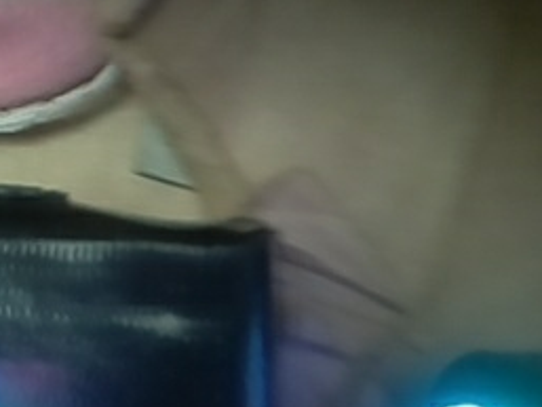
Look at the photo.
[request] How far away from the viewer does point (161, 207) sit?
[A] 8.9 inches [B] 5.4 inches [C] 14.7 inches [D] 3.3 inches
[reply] D
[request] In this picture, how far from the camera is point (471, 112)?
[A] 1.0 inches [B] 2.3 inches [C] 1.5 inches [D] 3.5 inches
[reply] D
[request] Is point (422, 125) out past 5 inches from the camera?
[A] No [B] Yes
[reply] A
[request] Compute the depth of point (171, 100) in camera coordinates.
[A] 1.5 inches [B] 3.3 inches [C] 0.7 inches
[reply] B
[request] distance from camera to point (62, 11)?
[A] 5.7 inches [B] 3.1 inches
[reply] B
